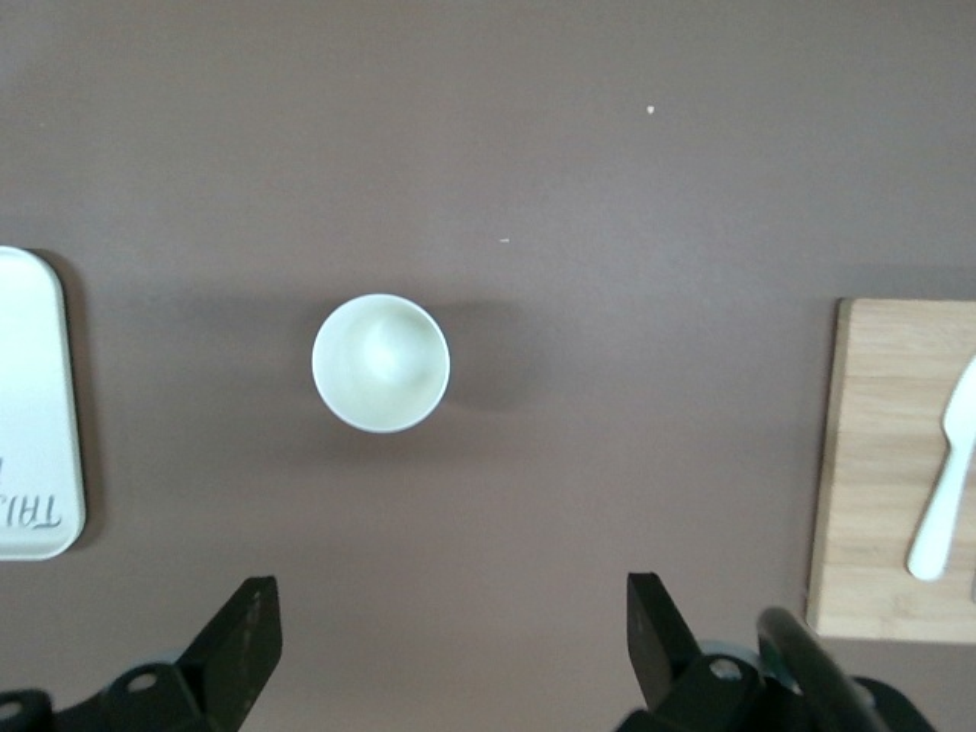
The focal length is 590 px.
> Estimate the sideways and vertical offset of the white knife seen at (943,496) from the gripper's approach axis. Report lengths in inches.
right 12.4 inches and down 2.0 inches
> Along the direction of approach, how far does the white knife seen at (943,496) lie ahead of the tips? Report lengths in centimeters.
21.9 centimeters
